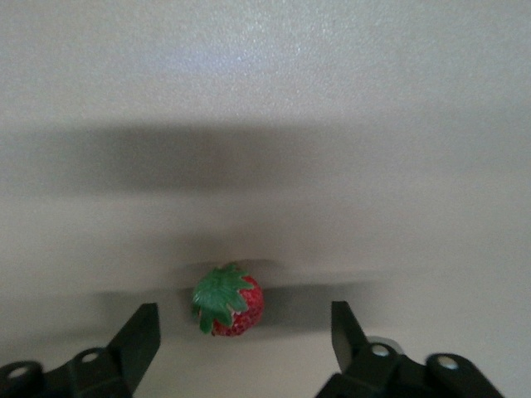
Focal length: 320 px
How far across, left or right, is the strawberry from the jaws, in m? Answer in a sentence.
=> The TCP must translate sideways to align with the strawberry, by 0.007 meters to the left.
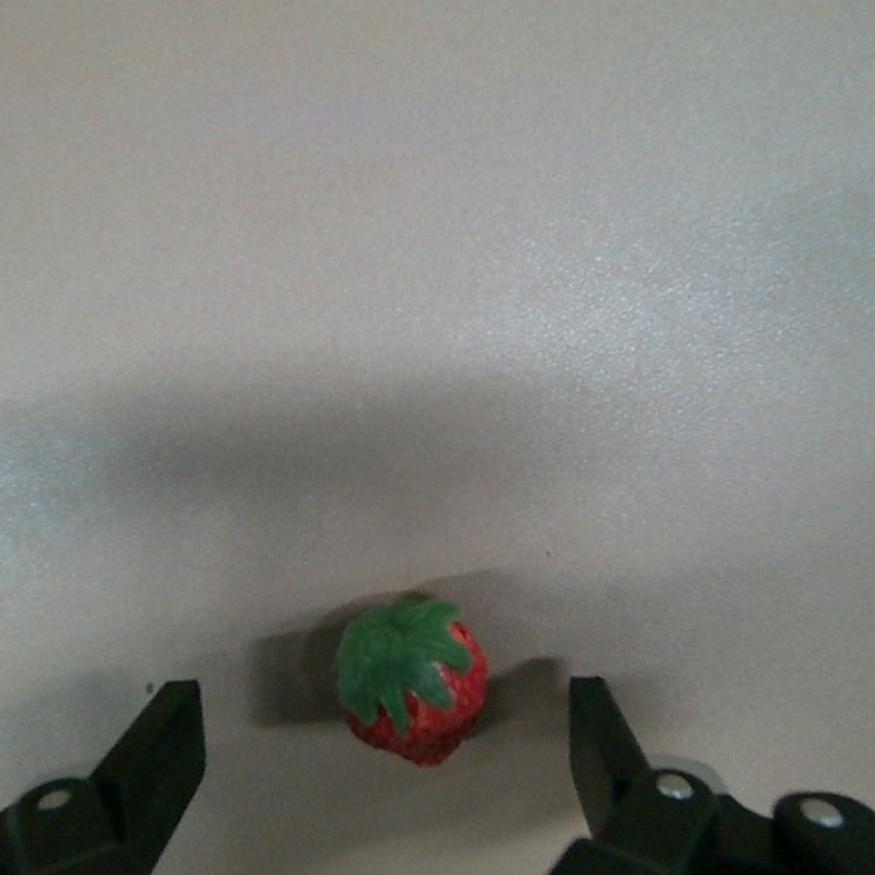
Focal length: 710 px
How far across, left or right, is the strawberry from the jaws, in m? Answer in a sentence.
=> The TCP must translate sideways to align with the strawberry, by 0.007 meters to the right.
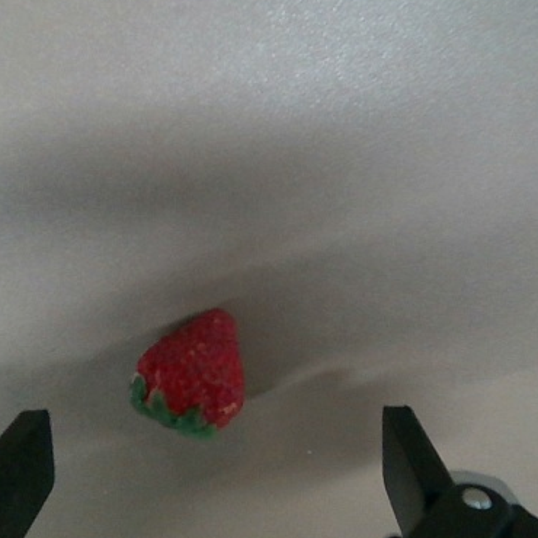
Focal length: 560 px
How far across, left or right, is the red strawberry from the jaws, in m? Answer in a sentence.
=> The TCP must translate sideways to align with the red strawberry, by 0.008 meters to the left.
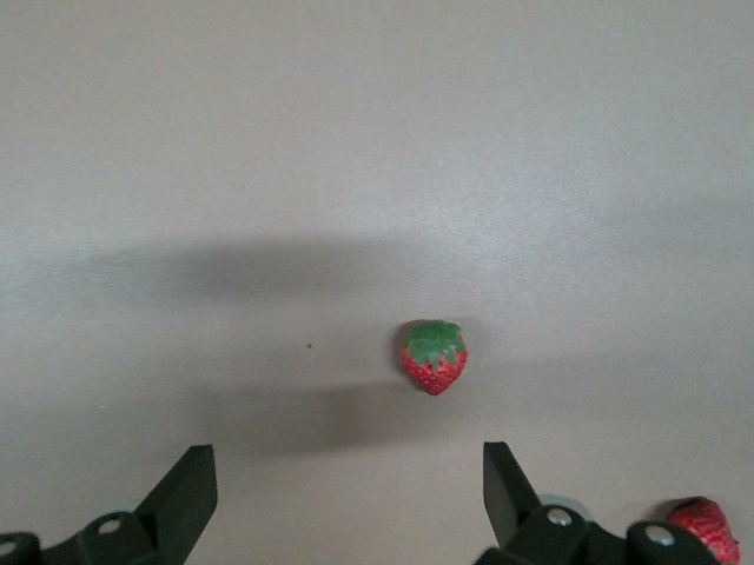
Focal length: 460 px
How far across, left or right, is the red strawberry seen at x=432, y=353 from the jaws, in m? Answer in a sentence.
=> The TCP must translate sideways to align with the red strawberry seen at x=432, y=353, by 0.036 meters to the right.
